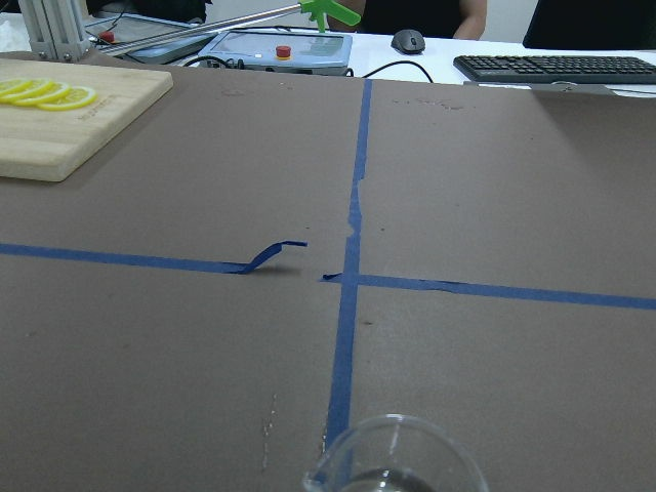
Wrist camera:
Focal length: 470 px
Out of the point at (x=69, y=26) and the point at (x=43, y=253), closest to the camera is the point at (x=43, y=253).
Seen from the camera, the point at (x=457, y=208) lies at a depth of 37.5 cm.
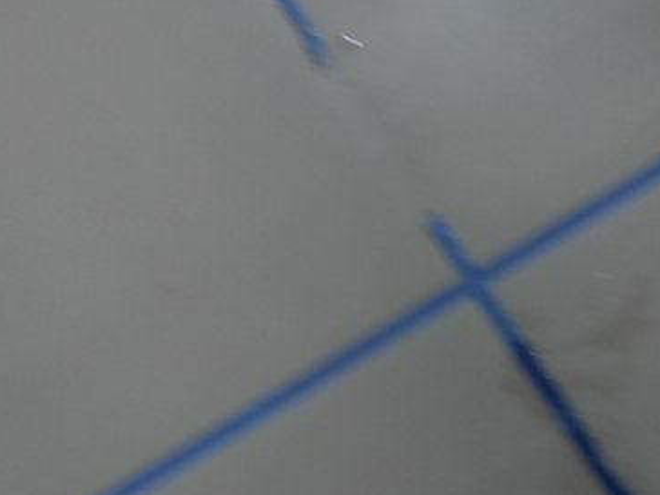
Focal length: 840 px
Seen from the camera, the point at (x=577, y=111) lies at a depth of 46.3 cm.
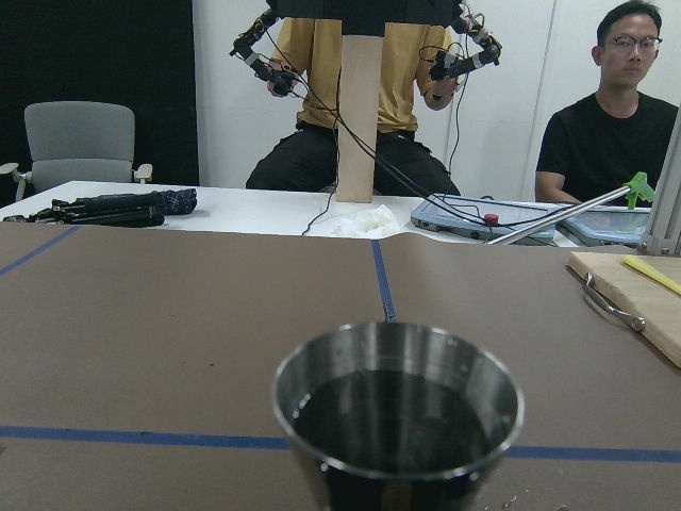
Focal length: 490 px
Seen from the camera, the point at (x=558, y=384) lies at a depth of 37.3 cm.
